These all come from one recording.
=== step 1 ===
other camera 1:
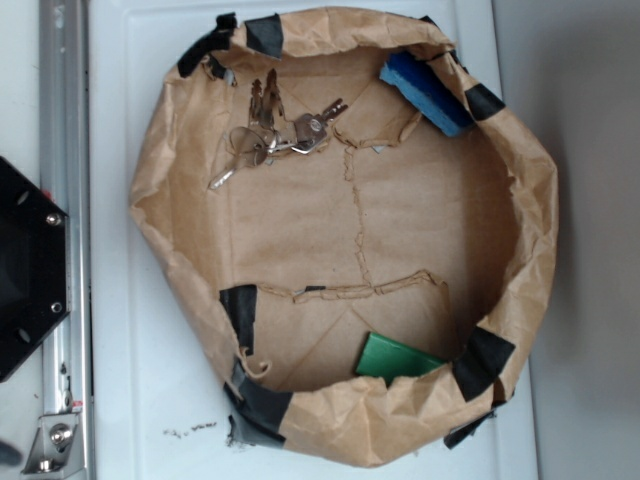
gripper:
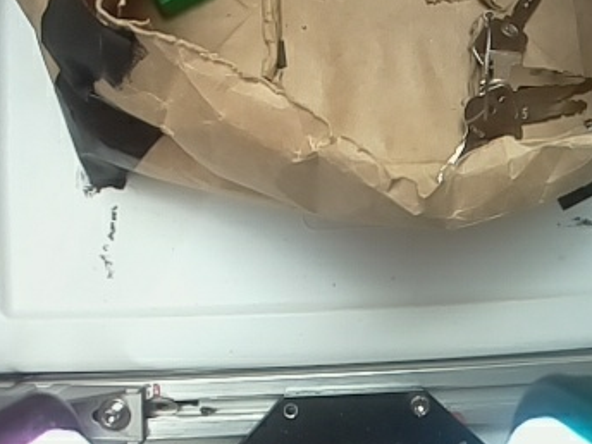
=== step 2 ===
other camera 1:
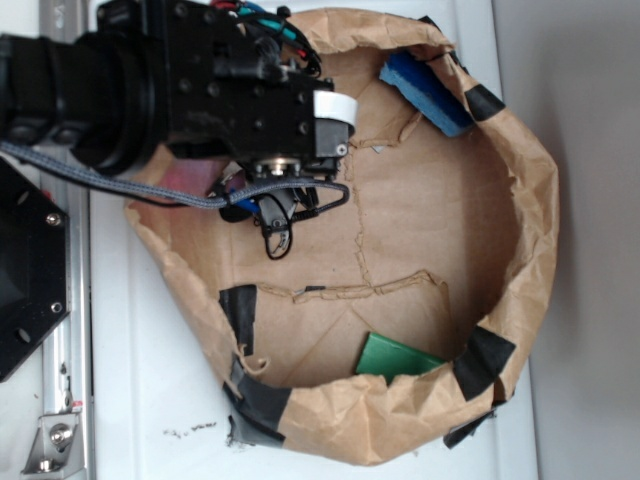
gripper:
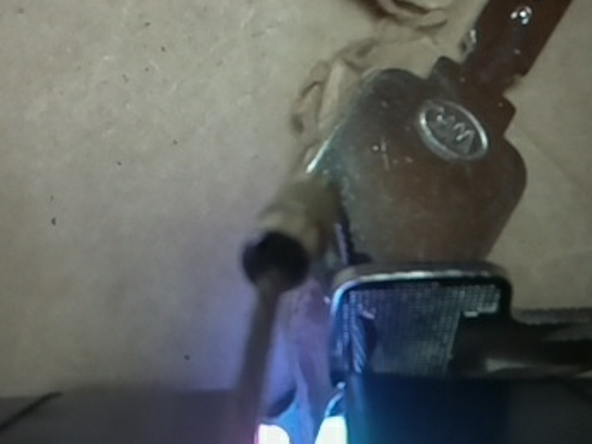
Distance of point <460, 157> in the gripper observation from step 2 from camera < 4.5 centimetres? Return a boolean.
false
